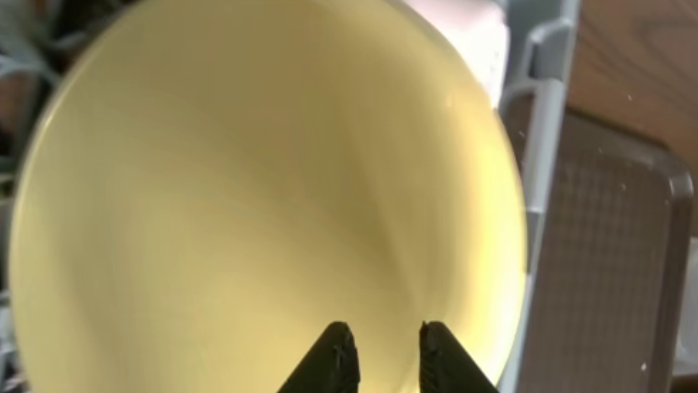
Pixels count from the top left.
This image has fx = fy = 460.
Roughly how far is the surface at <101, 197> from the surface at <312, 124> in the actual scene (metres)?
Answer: 0.076 m.
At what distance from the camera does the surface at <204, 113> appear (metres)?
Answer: 0.140 m.
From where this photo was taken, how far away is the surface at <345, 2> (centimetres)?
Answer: 12.4 cm.
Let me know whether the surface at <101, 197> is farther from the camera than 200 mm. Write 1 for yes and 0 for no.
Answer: 0
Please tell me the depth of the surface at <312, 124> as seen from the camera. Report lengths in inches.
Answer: 5.0 in.
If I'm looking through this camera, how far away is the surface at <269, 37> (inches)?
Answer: 5.2 in.
